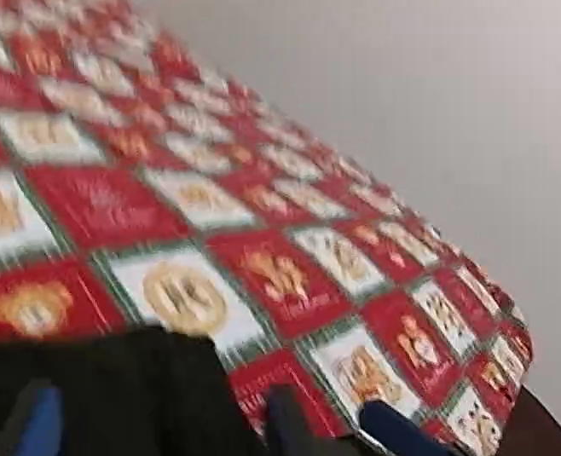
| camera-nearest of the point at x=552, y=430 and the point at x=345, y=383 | point at x=345, y=383 |
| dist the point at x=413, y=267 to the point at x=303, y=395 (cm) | 28.8 |
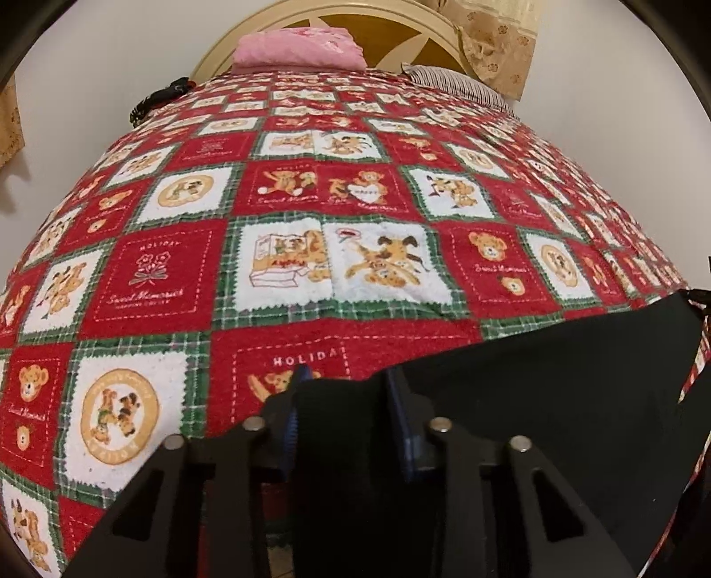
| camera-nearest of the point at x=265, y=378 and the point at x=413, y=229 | point at x=265, y=378 |
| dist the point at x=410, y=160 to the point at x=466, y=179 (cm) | 6.6 |
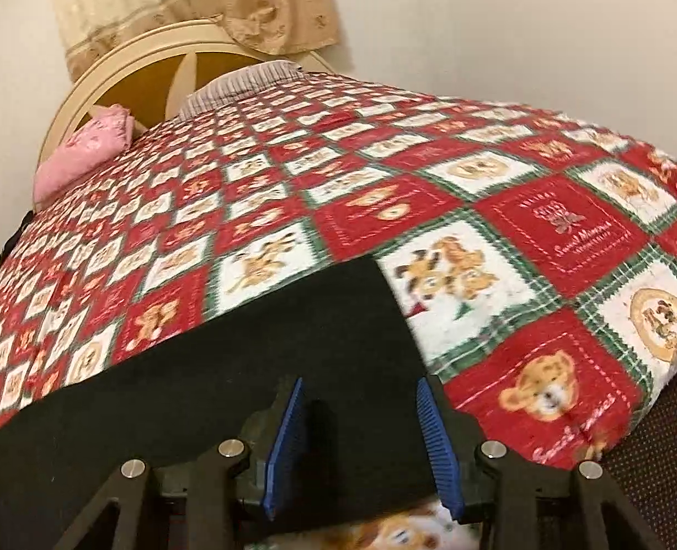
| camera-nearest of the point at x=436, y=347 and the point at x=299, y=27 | point at x=436, y=347 |
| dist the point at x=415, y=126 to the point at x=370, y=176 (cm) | 22.8 |
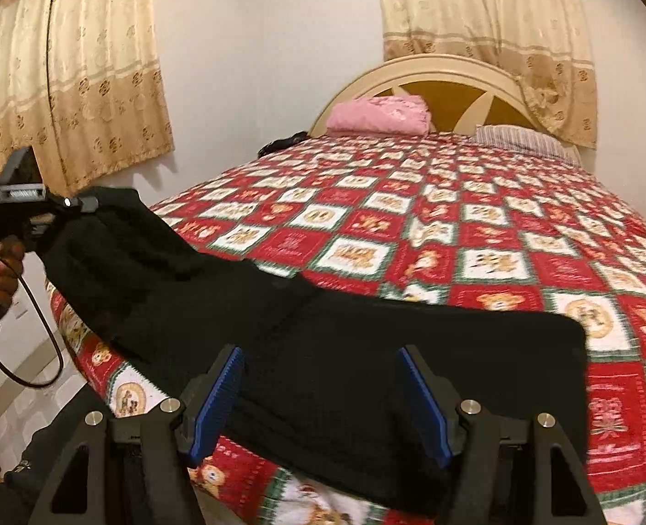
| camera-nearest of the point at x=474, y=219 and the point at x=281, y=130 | point at x=474, y=219 |
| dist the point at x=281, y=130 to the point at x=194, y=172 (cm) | 79.6 |
